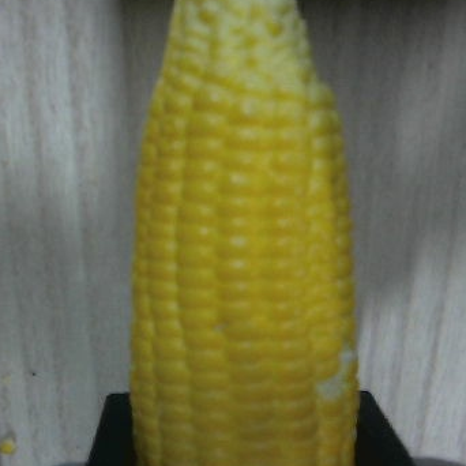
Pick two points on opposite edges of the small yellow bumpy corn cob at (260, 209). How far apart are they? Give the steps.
Physical size ≈ 4.4 cm
Endpoints: (137, 211), (348, 209)
Size in pixels = √((348 - 137)² + (211 - 209)²) = 211 px
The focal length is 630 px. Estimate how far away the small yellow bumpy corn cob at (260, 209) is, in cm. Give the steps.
Distance from the camera = focal length × physical size / size in pixels = 630 × 4.4 / 211 = 13.1 cm
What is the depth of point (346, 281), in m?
0.131
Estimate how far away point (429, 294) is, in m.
0.216
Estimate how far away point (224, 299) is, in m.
0.125
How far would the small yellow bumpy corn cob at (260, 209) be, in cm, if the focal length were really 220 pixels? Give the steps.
Distance from the camera = focal length × physical size / size in pixels = 220 × 4.4 / 211 = 4.6 cm
